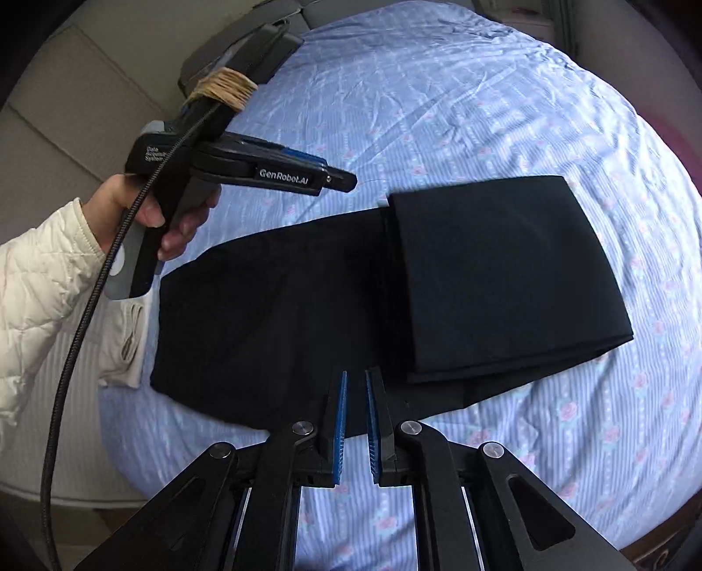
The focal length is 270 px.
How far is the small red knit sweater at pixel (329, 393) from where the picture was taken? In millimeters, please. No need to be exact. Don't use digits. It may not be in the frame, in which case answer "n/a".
n/a
Along the viewing direction, how far away is the bed at pixel (483, 88)? In millimeters, please. No need to be exact. Don't use digits. It may not be in the frame, in which case answer "n/a".
Three hundred seventy-seven millimetres
